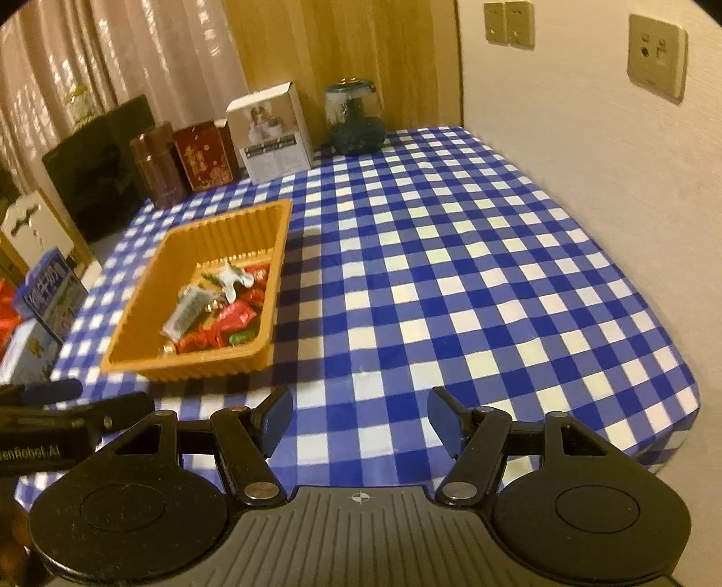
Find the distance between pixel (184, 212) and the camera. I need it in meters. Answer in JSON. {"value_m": 0.648}
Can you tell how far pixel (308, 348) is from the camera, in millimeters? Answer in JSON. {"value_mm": 352}
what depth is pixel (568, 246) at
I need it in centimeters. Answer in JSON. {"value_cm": 40.0}
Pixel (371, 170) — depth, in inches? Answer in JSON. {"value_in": 24.5}
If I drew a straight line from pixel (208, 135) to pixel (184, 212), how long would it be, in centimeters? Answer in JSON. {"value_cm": 17.7}
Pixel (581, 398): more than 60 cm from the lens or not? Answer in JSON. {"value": false}
